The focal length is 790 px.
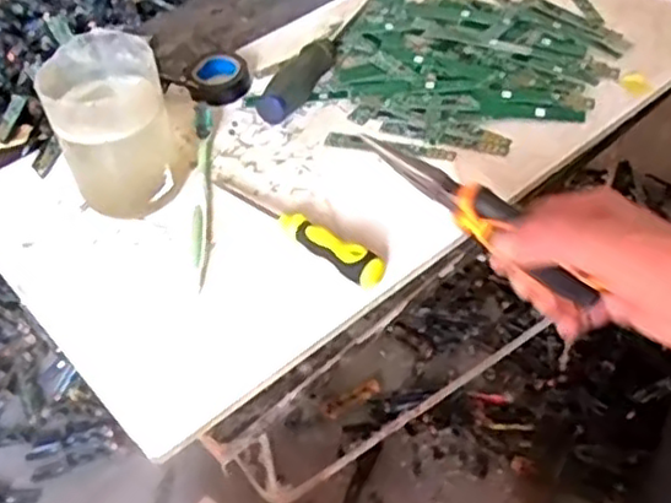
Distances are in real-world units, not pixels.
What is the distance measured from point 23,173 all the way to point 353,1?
1.095 ft

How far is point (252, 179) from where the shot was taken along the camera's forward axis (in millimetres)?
573

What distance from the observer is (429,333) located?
99.5 centimetres

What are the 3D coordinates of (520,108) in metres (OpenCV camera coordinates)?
(0.141, -0.109, 0.598)

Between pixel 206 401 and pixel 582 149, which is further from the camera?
pixel 582 149

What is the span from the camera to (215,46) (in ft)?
2.311

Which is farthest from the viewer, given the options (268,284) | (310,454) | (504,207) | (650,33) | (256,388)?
(310,454)

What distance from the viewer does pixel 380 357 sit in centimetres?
98.1

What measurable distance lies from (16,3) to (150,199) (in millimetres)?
1114

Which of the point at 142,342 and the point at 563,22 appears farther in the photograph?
the point at 563,22

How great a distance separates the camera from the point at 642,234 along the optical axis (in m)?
0.381

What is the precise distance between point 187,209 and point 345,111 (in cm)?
15.6

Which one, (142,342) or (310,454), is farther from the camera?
(310,454)

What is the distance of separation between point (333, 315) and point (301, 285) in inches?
1.24

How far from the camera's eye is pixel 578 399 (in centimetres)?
87.3

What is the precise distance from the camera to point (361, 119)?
2.003 ft

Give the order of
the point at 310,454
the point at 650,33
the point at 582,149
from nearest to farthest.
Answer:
the point at 582,149 < the point at 650,33 < the point at 310,454

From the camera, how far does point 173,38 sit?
28.38 inches

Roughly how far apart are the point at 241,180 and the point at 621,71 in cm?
31.5

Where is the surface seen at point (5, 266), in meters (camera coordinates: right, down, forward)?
(-0.220, 0.010, 0.524)

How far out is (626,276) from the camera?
14.95 inches

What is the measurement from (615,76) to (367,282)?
288 millimetres

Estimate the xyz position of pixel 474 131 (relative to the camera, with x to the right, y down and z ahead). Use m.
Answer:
(0.104, -0.090, 0.589)
